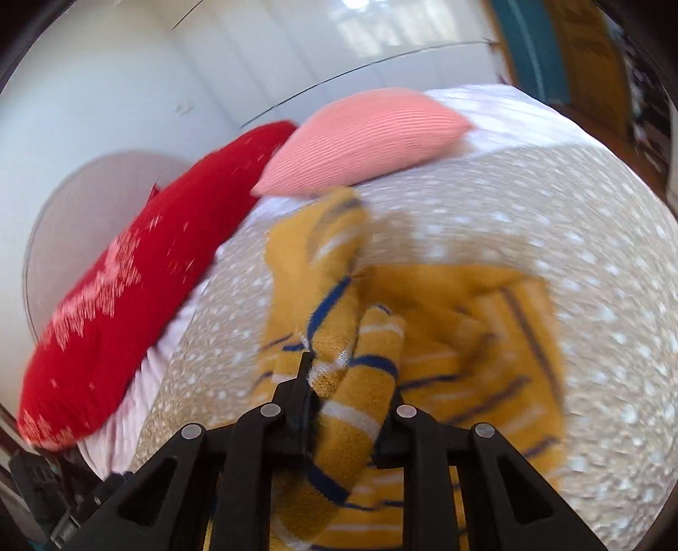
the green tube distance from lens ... no green tube in this image
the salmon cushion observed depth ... 34.0 cm
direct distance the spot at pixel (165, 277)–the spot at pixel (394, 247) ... 42.0 cm
